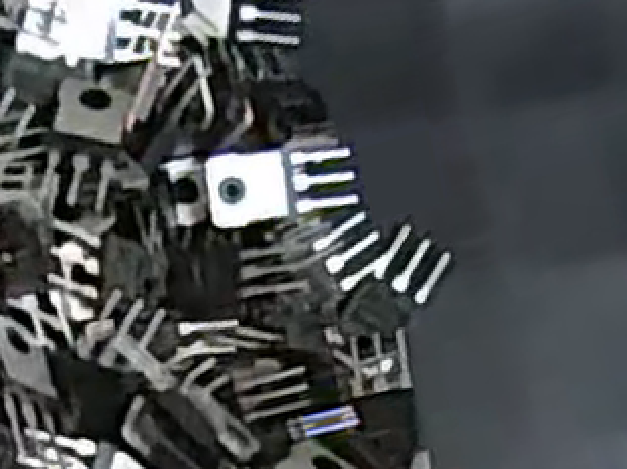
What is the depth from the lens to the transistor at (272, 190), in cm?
31.7
